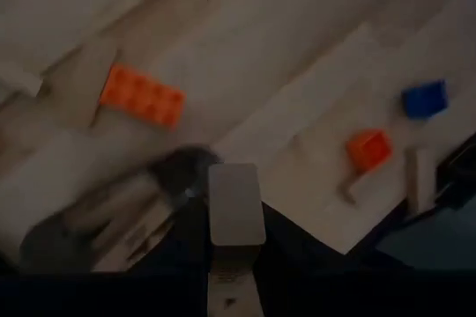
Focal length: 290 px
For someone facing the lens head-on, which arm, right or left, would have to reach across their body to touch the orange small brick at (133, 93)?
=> left
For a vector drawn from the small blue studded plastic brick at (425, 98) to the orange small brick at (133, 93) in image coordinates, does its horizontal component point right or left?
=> left
